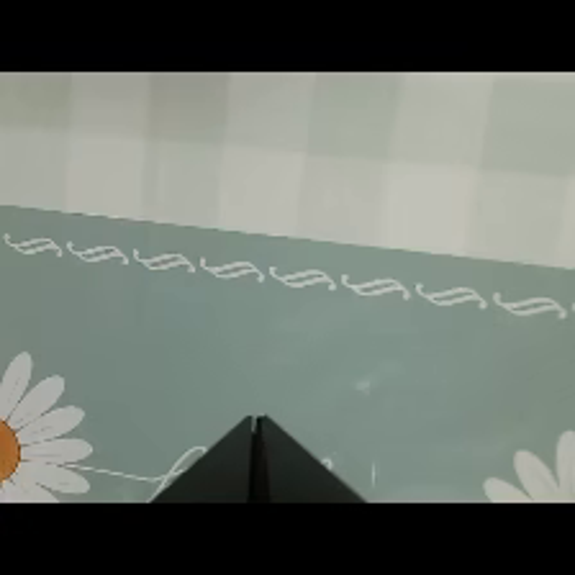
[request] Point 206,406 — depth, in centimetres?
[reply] Around 31 cm
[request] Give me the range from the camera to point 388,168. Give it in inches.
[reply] Around 11 in
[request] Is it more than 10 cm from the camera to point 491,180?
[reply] Yes
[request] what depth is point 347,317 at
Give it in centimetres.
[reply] Around 30 cm
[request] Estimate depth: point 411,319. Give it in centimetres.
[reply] Around 29 cm
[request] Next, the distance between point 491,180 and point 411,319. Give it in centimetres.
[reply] Around 7 cm
